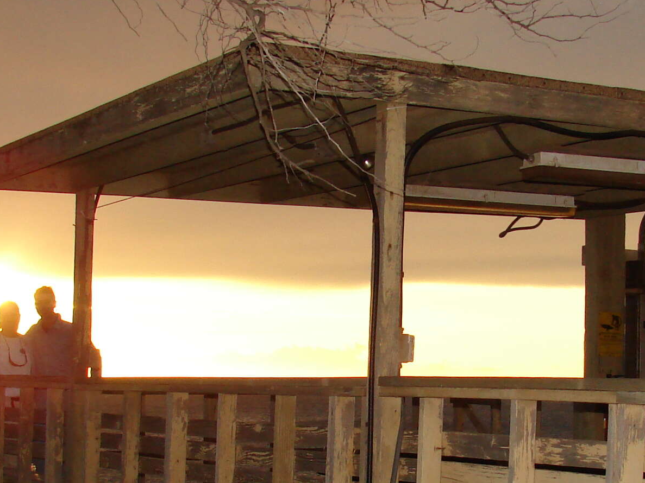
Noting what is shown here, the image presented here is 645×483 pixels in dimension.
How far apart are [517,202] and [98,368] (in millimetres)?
3355

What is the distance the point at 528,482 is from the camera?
14.1 ft

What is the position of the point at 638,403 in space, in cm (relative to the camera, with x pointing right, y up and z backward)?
(100, -51, -380)

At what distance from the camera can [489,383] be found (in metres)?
4.55

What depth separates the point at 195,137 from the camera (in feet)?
21.5

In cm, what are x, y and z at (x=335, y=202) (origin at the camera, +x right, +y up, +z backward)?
(10, 27, -874)

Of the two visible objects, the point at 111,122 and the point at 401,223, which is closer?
the point at 401,223

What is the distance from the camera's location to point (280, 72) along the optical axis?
4560 mm

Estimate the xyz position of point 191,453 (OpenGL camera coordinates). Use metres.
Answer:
(-0.75, -1.22, -7.06)

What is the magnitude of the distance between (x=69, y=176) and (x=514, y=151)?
3.22 m

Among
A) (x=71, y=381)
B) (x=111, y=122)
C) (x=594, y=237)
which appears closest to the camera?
(x=111, y=122)

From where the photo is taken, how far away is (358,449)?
220 inches

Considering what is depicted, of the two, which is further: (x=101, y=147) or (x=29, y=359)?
(x=29, y=359)

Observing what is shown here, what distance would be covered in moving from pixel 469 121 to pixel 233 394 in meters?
1.82

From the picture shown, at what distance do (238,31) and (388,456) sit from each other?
1786mm

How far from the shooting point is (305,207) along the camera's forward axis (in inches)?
359

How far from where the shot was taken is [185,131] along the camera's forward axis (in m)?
6.57

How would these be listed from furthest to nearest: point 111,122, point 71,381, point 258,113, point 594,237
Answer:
point 594,237 > point 71,381 > point 111,122 > point 258,113

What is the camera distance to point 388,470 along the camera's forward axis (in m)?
5.02

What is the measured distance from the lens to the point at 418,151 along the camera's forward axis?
248 inches

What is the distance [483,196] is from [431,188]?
334mm

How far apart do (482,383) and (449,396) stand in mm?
144

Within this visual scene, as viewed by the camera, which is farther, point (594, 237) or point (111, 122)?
point (594, 237)
